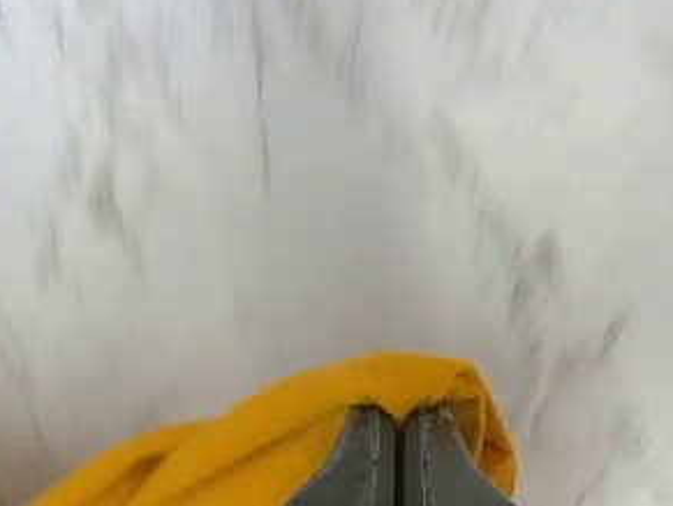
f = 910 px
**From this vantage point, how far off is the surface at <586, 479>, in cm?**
33.0 cm

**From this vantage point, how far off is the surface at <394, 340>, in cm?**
35.1 cm

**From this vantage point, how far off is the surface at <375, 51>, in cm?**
37.2 cm

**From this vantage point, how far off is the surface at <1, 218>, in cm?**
39.0 cm

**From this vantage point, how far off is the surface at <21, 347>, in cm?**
37.9 cm

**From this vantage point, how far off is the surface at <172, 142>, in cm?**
38.2 cm

